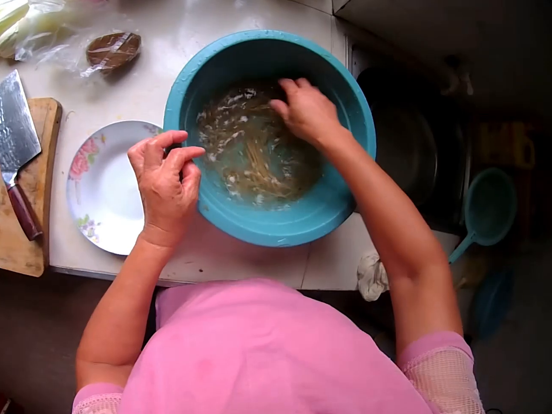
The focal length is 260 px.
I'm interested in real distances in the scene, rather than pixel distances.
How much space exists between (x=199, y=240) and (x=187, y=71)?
10.55 inches

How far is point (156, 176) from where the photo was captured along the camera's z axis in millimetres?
248

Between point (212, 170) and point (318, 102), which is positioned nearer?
point (318, 102)

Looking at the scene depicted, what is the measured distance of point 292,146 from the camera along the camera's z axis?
17.22 inches

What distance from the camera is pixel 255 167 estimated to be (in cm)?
41.2

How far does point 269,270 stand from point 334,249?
13.9 cm

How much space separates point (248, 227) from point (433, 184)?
70.8 cm

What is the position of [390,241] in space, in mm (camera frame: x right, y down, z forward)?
(132, 36, 278)

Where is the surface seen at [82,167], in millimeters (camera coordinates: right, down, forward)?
(-288, -68, 317)

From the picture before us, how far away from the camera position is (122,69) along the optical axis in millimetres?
345

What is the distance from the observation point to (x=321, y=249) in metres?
0.508

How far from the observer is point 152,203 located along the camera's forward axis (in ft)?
0.818

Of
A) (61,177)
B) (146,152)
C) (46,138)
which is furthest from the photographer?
(61,177)

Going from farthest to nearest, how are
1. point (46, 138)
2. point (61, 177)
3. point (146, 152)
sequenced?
1. point (61, 177)
2. point (46, 138)
3. point (146, 152)

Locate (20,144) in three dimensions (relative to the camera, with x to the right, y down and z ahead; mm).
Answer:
(-407, -121, 269)

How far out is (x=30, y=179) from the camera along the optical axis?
0.940ft

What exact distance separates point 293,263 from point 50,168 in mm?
476

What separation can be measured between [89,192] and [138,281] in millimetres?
192

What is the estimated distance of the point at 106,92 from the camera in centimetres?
33.9

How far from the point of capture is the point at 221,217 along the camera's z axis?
309 millimetres

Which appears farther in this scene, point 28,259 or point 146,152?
point 28,259

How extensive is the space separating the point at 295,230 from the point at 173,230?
162 millimetres

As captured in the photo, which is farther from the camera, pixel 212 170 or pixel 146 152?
pixel 212 170
